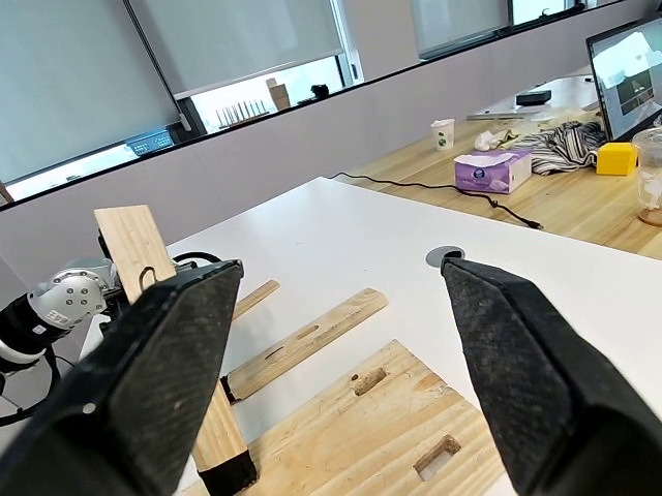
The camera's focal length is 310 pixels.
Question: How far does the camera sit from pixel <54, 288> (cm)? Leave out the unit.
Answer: 32.8

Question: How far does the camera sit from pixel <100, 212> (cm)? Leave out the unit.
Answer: 24.0

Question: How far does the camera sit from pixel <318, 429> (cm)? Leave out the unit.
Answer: 27.3

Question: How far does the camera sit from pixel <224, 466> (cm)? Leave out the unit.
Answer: 23.6

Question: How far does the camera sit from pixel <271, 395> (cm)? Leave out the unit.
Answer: 36.7

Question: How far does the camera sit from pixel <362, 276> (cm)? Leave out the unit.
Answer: 52.4

